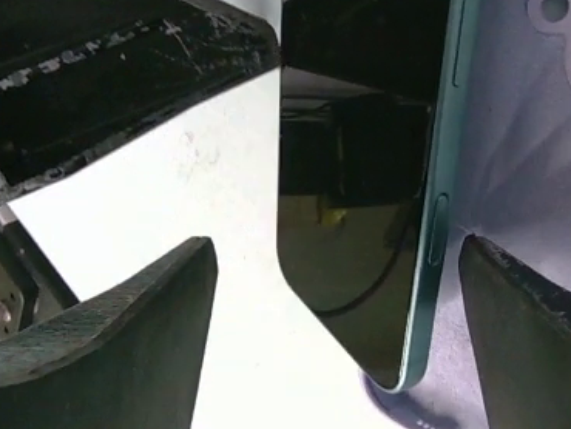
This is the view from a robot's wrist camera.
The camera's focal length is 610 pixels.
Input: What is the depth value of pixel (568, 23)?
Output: Around 12.3 centimetres.
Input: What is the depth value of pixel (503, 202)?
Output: Around 14.8 centimetres.
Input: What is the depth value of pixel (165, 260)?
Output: Around 12.8 centimetres.
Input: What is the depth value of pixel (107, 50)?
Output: Around 14.4 centimetres.
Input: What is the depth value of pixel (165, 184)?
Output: Around 24.8 centimetres.
